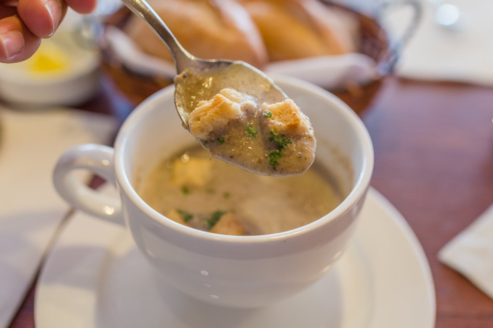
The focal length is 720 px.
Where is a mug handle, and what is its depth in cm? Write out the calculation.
Location: (83, 191)
Endpoints: (71, 147), (113, 222)
Apparent size = sqrt((113 - 71)^2 + (222 - 147)^2) = 86 px
Actual size: about 3.4 cm
Distance = focal length * actual size / apparent size = 720 * 3.4 / 86 = 28.5 cm
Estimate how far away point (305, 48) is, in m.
0.416
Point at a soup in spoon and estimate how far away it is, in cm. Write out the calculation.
Location: (246, 122)
Endpoints: (175, 78), (313, 161)
Apparent size = sqrt((313 - 175)^2 + (161 - 78)^2) = 161 px
Actual size: about 5.9 cm
Distance = focal length * actual size / apparent size = 720 * 5.9 / 161 = 26.4 cm
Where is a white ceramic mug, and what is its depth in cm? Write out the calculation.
Location: (211, 251)
Endpoints: (58, 191), (359, 209)
Apparent size = sqrt((359 - 58)^2 + (209 - 191)^2) = 302 px
Actual size: about 11.0 cm
Distance = focal length * actual size / apparent size = 720 * 11.0 / 302 = 26.2 cm
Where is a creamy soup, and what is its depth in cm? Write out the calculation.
Location: (235, 195)
Endpoints: (139, 186), (337, 204)
Apparent size = sqrt((337 - 139)^2 + (204 - 186)^2) = 199 px
Actual size: about 8.6 cm
Distance = focal length * actual size / apparent size = 720 * 8.6 / 199 = 31.1 cm
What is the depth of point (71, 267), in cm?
29.3
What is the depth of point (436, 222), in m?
0.344
